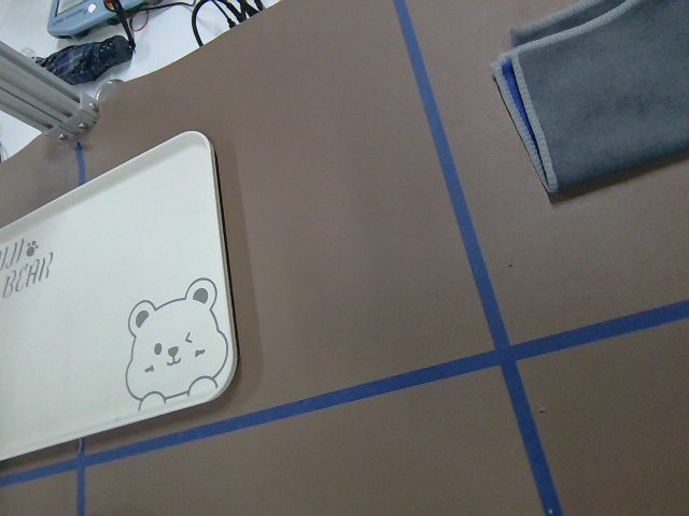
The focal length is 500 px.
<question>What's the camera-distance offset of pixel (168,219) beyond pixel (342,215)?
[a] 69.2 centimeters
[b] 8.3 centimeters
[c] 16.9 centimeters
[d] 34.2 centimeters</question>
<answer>b</answer>
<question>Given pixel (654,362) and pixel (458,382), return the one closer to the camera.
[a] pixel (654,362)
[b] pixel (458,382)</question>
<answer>a</answer>
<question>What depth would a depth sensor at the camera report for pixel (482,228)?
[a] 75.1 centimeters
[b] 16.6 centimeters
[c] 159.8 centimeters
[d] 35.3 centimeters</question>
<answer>d</answer>
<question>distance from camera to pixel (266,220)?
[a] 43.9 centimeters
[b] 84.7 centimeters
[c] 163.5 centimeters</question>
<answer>a</answer>
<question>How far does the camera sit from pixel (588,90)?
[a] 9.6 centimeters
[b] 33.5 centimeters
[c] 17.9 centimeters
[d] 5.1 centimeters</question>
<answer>b</answer>
